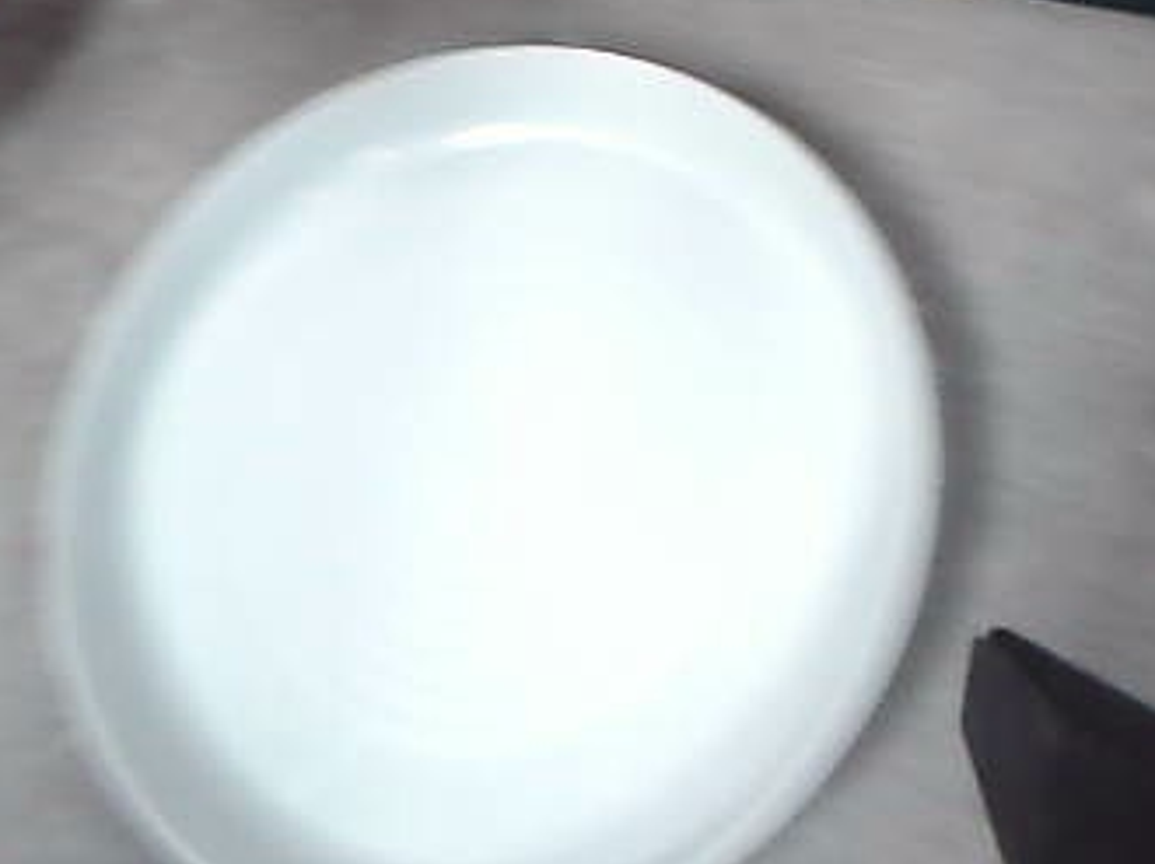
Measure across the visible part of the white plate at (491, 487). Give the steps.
Actual size ≈ 18.6 cm
Opposite edges: (50, 505), (936, 505)
Apparent size = 936 - 50 = 886 px
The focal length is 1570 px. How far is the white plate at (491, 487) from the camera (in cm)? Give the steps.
Depth = focal length × actual size / apparent size = 1570 × 18.6 / 886 = 33.0 cm
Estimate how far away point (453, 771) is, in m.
0.306
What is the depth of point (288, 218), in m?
0.364
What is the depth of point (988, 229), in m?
0.305
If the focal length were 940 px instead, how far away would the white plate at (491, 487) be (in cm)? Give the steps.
Depth = focal length × actual size / apparent size = 940 × 18.6 / 886 = 19.7 cm
